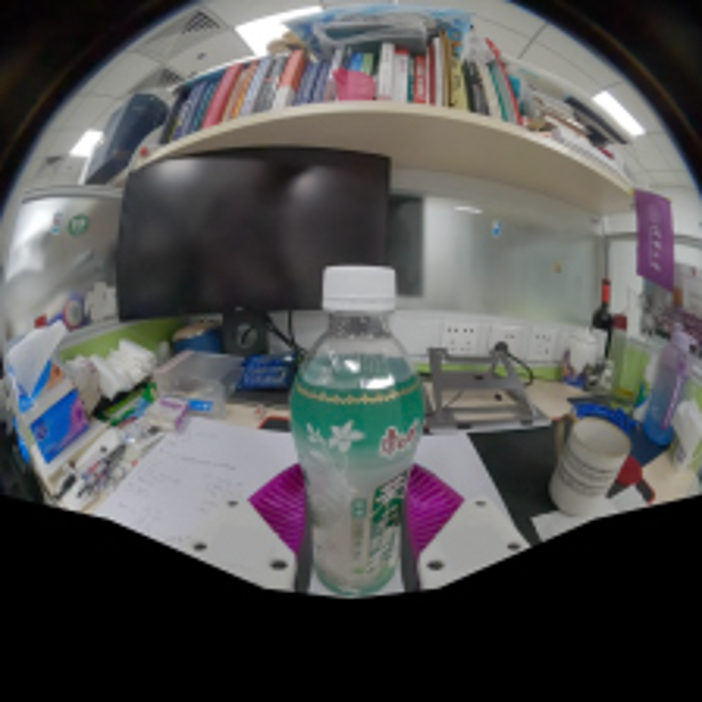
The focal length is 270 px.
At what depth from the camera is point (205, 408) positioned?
38.0 centimetres

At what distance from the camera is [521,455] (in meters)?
0.296

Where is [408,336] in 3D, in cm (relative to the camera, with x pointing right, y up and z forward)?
(12.2, 2.8, 58.1)

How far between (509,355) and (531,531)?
1.381 feet

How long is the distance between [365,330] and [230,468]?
269 millimetres

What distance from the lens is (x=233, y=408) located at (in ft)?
1.402

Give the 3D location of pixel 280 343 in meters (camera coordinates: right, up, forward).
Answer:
(-0.157, 0.015, 0.590)

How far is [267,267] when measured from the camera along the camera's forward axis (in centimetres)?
45.8

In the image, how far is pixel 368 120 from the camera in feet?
1.002

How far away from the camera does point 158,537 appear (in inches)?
6.04

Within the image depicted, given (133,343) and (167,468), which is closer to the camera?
(167,468)

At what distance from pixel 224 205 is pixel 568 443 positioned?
61.1 cm

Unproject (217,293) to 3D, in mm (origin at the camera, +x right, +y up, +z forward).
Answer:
(-243, 103, 448)

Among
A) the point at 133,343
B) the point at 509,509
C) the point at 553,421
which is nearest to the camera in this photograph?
the point at 509,509

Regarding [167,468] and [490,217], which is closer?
[167,468]

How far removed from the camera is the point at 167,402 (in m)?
0.354

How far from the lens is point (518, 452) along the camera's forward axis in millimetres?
304

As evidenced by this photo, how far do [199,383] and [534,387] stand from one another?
68.0 cm

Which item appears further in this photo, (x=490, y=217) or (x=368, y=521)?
(x=490, y=217)

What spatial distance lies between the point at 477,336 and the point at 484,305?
3.18 inches

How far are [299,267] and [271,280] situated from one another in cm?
5.5

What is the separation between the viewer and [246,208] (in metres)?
0.414

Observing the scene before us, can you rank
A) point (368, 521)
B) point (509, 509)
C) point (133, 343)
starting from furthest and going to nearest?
1. point (133, 343)
2. point (509, 509)
3. point (368, 521)
